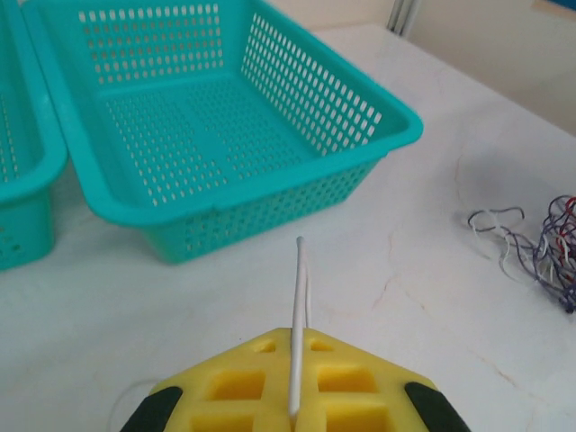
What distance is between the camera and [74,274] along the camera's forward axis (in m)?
0.276

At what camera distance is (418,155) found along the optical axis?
447mm

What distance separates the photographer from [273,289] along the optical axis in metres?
0.292

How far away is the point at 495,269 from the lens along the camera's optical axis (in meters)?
0.338

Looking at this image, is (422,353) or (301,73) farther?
(301,73)

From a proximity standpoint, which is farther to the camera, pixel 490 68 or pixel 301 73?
pixel 490 68

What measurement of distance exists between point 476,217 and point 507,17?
1.496 ft

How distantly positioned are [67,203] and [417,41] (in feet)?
2.491

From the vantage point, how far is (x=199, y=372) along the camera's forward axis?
69 millimetres

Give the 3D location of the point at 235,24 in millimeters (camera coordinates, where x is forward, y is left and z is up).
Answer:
(468, 71, 254)

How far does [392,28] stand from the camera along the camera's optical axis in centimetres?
77.9

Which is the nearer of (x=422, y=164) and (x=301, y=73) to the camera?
(x=301, y=73)

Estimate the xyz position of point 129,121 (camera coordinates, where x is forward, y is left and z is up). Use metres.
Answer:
(0.405, 0.183, 0.108)

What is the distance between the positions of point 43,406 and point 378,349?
0.226 metres

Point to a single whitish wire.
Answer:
(296, 306)

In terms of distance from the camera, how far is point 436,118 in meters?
0.514

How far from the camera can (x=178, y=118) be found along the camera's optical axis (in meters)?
0.422

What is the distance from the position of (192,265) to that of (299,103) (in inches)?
8.85
